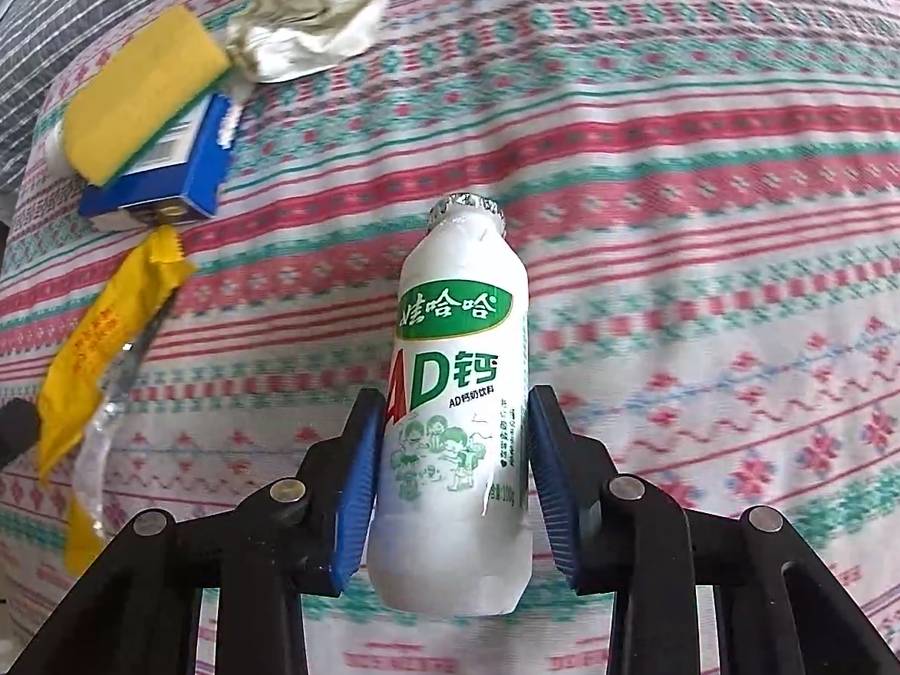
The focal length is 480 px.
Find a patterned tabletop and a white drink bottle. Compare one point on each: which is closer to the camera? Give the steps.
Patterned tabletop: at (761, 278), depth ≈ 13.7 cm
White drink bottle: at (454, 432), depth ≈ 9.6 cm
Compare the depths: 9.6 < 13.7
Closer: white drink bottle
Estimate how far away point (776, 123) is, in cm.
15.4
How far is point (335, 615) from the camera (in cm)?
13.1
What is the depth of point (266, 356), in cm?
16.8
